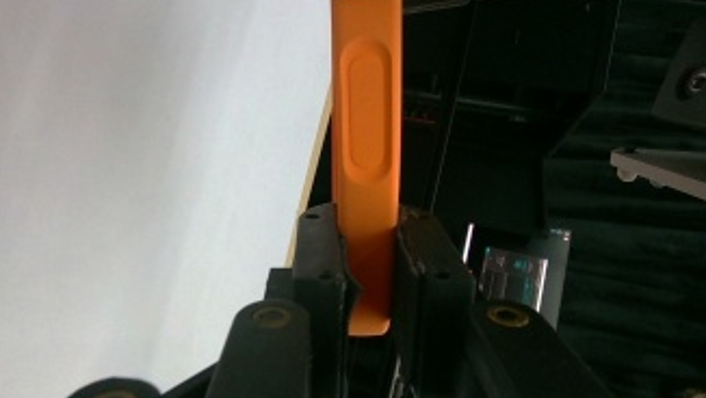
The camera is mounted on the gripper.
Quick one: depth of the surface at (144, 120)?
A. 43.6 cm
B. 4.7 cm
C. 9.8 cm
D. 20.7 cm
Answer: D.
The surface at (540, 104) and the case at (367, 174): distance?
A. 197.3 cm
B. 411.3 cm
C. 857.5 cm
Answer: A.
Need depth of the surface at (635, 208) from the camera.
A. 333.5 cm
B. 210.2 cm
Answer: B.
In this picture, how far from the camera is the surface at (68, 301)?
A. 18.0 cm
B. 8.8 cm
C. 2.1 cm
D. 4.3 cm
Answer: A.
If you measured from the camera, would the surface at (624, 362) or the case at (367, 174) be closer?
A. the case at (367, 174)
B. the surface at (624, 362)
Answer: A.
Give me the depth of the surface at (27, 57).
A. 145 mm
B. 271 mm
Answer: A.
